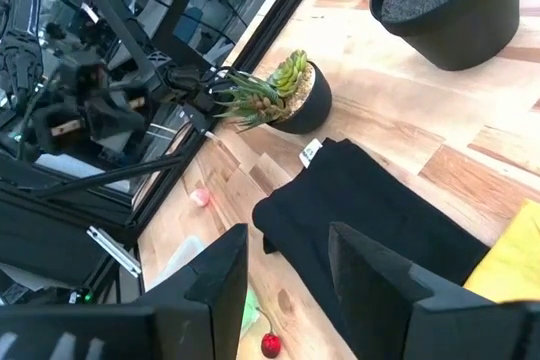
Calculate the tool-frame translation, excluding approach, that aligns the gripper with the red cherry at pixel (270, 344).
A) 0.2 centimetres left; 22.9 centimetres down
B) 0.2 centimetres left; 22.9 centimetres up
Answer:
A)
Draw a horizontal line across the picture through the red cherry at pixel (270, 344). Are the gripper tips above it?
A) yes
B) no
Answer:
A)
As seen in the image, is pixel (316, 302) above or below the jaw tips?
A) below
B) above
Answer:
A)
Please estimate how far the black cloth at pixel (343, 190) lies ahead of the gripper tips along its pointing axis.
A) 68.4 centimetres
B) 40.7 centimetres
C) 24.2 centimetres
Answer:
C)
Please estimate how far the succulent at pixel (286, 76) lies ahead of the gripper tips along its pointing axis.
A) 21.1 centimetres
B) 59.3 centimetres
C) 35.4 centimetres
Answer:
C)
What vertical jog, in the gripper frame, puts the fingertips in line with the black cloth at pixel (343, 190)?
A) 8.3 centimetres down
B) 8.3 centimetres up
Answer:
A)
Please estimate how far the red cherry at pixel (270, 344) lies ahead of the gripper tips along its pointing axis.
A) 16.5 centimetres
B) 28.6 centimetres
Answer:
A)
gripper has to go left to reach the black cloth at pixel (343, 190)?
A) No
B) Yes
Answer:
A)
